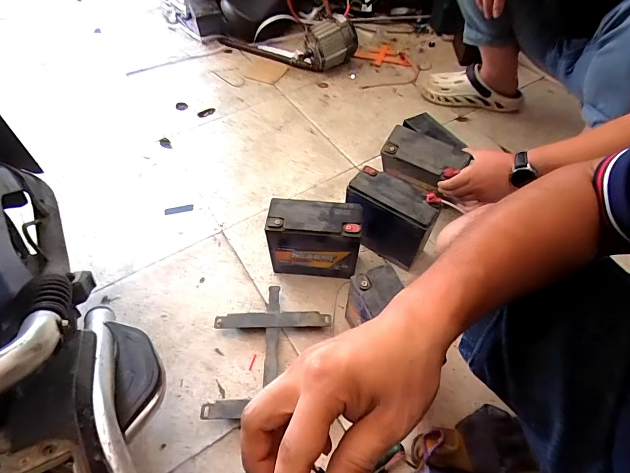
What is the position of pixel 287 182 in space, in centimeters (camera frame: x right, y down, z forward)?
(-7.4, -14.5, 95.4)

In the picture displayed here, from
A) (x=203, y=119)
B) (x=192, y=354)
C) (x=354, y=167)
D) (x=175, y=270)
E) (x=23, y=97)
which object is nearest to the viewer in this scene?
(x=192, y=354)

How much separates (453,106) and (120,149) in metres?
1.026

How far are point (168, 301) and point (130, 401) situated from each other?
0.306 m

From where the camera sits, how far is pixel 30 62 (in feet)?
4.358

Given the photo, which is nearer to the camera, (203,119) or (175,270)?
(175,270)

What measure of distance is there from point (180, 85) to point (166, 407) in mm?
1001

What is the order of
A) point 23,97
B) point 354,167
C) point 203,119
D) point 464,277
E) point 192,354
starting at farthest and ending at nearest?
point 23,97
point 203,119
point 354,167
point 192,354
point 464,277

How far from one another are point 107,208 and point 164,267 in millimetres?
260

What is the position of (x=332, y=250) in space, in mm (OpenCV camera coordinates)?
(33, 28, 696)

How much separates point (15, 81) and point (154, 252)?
3.276ft

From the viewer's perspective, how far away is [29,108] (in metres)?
1.202

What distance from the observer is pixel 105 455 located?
0.357 m

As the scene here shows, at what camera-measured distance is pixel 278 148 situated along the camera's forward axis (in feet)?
3.387

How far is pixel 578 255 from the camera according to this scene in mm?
312

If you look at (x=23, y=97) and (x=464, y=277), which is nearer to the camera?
(x=464, y=277)

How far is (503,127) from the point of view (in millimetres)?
1077

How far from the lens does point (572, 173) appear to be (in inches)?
12.67

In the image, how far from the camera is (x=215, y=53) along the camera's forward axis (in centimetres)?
133.9

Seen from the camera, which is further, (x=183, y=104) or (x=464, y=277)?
(x=183, y=104)

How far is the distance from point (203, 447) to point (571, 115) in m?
1.327

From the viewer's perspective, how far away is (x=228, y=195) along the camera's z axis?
3.036 ft

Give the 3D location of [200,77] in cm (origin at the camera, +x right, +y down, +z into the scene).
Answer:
(-39.6, -54.7, 122.8)
